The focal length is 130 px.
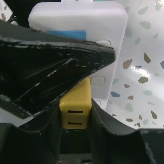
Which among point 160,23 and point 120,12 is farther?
point 160,23

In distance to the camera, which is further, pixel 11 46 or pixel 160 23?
pixel 160 23

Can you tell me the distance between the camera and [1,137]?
31mm

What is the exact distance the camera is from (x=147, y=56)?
0.734ft

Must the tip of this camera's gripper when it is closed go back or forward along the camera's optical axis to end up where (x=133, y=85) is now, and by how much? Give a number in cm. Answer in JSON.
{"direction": "forward", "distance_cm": 10.1}

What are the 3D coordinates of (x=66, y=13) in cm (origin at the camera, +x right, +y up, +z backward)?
(-1.1, 5.0, -9.9)

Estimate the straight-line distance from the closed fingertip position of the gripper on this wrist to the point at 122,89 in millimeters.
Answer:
143

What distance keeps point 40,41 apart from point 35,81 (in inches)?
1.03

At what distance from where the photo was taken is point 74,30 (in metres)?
0.11

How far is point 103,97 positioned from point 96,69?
7.6cm

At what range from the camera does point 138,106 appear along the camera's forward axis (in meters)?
0.26

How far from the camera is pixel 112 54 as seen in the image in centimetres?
10.2

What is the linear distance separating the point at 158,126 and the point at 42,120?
24.7 cm

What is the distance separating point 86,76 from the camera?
102 mm

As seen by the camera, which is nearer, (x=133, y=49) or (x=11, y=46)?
(x=11, y=46)

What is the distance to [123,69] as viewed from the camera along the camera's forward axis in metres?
0.25

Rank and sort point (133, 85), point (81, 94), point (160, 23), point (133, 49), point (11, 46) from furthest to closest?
point (133, 85) → point (133, 49) → point (160, 23) → point (81, 94) → point (11, 46)

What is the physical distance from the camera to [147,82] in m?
0.24

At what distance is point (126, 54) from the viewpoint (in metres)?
0.24

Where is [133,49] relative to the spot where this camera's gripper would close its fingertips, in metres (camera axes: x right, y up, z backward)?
(0.094, 0.075, -0.081)

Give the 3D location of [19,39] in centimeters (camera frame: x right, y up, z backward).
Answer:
(-3.1, 2.1, -6.5)

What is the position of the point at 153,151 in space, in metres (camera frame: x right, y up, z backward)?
(0.016, -0.016, -0.031)

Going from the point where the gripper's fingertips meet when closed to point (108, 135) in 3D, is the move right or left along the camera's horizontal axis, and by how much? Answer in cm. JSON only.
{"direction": "right", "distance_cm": 1.8}

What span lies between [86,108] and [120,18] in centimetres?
7.5

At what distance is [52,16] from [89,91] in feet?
0.22

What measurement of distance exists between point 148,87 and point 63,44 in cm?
20.7

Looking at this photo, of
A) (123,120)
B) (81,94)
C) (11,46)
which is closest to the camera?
(11,46)
